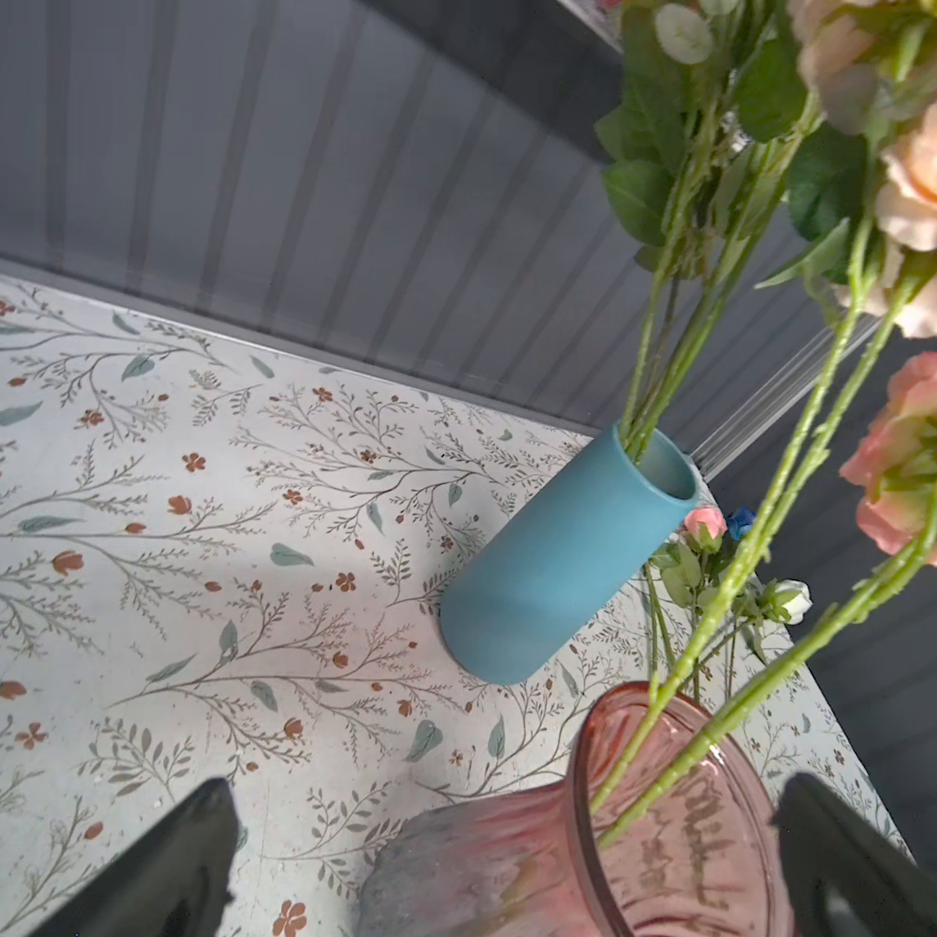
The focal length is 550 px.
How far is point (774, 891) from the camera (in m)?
0.20
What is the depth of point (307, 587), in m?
0.41
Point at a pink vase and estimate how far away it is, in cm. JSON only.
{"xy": [492, 898], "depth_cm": 23.3}
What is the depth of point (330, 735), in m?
0.36
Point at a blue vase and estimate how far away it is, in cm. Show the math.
Pixel: (541, 578)
Opposite edges: (459, 663), (671, 443)
Size in pixels = √((671 − 459)² + (663 − 443)²) = 306 px
Actual size ≈ 22.1 cm
Depth = focal length × actual size / size in pixels = 550 × 22.1 / 306 = 39.7 cm
